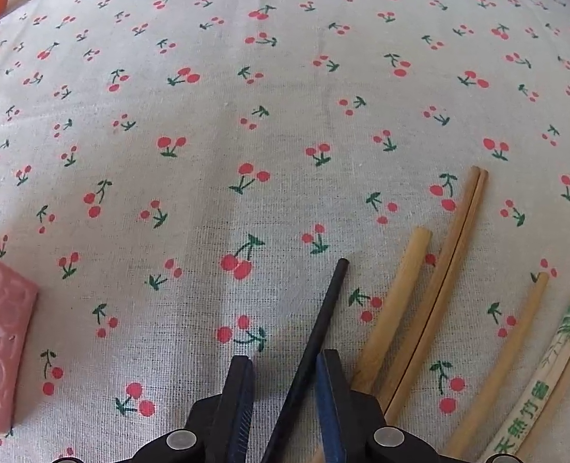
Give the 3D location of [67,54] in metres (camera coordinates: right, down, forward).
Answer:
(-0.143, -0.121, 0.205)

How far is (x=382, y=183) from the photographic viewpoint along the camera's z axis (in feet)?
0.50

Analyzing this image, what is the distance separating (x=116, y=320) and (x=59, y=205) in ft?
0.22

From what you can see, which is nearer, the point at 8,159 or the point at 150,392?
the point at 150,392

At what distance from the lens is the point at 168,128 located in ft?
0.56

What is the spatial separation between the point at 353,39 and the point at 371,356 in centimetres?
16.4

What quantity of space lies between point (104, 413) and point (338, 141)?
144 millimetres

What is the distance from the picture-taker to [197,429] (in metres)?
0.08

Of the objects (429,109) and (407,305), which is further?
(429,109)

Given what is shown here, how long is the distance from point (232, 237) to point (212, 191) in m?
0.02

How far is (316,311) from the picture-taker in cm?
13.1

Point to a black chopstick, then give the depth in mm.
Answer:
[321, 313], 129 mm

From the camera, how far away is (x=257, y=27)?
198mm

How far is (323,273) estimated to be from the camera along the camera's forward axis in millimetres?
137

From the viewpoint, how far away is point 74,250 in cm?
14.6

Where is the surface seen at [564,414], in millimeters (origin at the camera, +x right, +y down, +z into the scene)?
(107, 67, 104)

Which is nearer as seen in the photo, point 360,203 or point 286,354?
point 286,354

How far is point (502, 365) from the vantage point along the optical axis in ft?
0.38
